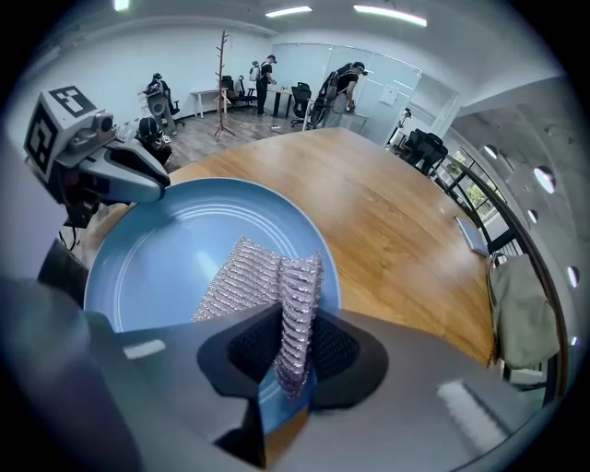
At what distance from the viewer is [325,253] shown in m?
0.122

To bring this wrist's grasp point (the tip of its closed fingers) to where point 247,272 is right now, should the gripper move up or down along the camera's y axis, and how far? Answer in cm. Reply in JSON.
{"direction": "up", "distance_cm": 2.0}

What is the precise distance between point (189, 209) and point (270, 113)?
4774mm

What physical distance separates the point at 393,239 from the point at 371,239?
4.6cm

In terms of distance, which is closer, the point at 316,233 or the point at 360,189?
the point at 316,233

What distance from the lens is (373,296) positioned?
0.140 metres

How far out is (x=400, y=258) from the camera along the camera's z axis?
179mm

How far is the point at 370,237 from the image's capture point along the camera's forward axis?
0.190 m

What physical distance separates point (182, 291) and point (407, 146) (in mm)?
5172

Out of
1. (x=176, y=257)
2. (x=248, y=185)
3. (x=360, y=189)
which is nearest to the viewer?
(x=176, y=257)

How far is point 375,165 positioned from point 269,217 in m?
0.399

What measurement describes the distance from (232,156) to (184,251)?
22.3 centimetres

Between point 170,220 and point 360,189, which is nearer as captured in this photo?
point 170,220

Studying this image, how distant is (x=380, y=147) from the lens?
535 millimetres

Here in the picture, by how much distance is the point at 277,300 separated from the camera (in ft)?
0.372

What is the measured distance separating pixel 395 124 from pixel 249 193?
13.194 feet

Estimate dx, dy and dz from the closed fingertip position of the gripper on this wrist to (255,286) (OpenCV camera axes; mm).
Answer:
(-29, -8, 12)

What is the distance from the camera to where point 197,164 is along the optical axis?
0.726 feet

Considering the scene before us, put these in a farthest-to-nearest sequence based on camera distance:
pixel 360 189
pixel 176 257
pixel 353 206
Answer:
pixel 360 189 > pixel 353 206 > pixel 176 257

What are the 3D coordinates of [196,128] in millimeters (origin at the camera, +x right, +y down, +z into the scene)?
(-2074, -2272, 2114)

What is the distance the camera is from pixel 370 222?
20.8 centimetres

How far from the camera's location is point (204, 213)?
0.501 ft

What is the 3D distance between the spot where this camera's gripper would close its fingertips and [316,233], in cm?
6.7

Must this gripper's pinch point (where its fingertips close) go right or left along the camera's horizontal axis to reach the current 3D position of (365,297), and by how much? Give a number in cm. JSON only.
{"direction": "right", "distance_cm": 8.5}

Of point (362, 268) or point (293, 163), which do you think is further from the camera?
point (293, 163)

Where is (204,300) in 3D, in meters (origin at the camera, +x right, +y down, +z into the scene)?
(-0.088, 0.062, 0.113)

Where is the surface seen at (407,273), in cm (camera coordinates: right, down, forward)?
(16.3, 5.4, 16.6)
